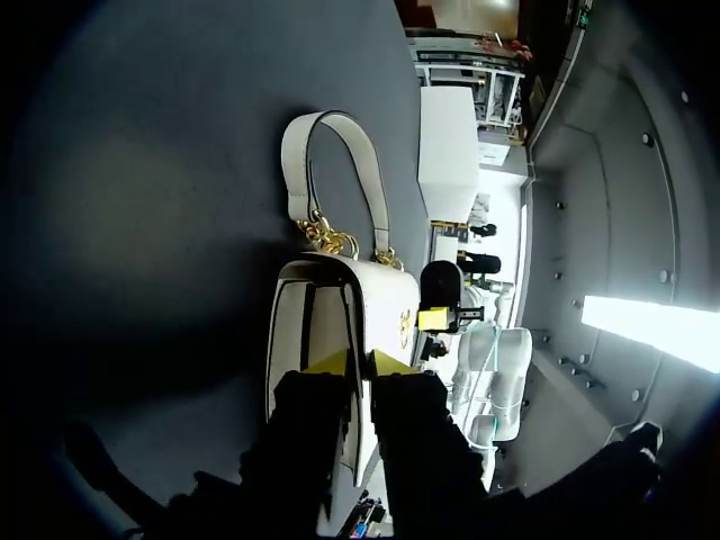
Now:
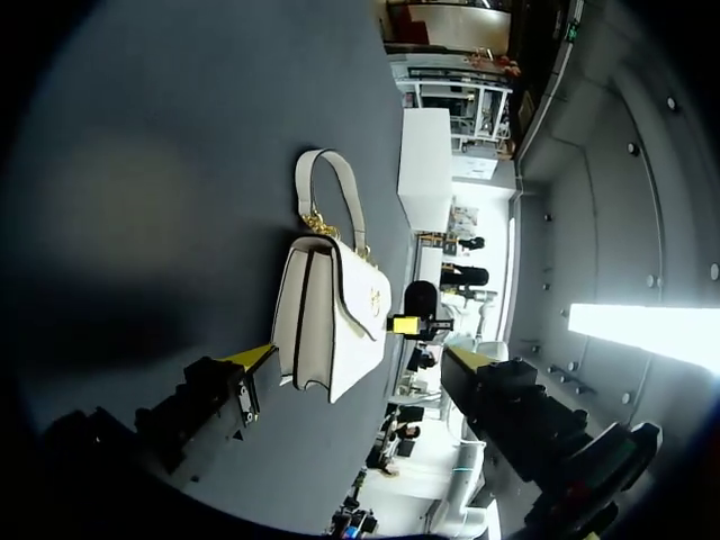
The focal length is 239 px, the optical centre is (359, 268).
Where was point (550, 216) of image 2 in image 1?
[562, 204]
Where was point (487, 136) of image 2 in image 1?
[499, 121]
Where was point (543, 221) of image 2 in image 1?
[556, 208]
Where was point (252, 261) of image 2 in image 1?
[213, 309]
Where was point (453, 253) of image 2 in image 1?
[465, 240]
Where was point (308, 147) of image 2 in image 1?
[306, 115]
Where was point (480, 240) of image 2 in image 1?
[492, 227]
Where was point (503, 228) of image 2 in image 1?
[515, 216]
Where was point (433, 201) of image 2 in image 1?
[455, 191]
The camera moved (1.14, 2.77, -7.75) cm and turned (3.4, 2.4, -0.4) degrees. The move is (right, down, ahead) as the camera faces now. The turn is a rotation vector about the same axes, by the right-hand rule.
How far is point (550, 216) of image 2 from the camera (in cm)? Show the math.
Match in image 1: (562, 204)
Lens distortion: too large to triangulate
Depth by eye ≈ 362.7 cm
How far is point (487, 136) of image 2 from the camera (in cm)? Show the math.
Match in image 1: (499, 121)
Lens distortion: too large to triangulate
Depth by eye ≈ 318.4 cm
